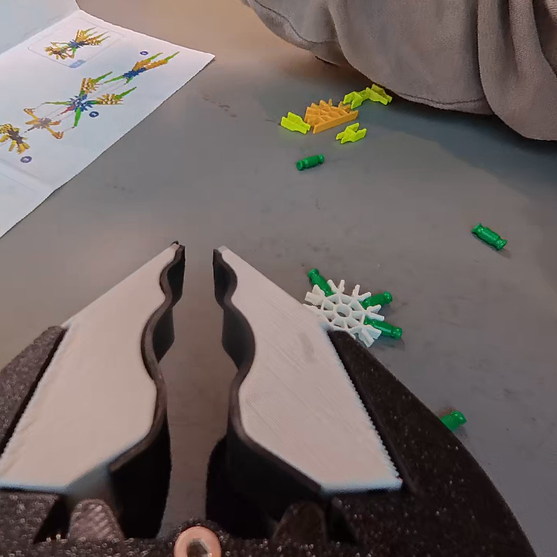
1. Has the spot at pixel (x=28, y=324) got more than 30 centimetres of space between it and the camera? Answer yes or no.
no
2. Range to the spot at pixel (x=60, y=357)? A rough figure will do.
approx. 8 centimetres
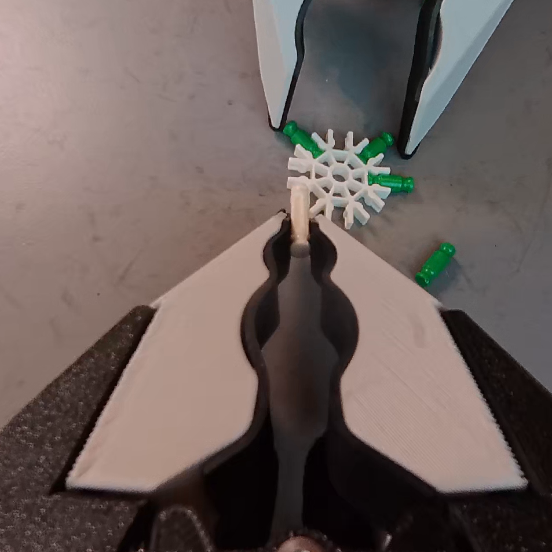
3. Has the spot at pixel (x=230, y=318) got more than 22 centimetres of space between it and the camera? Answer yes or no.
no
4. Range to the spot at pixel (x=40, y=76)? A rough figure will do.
approx. 17 centimetres
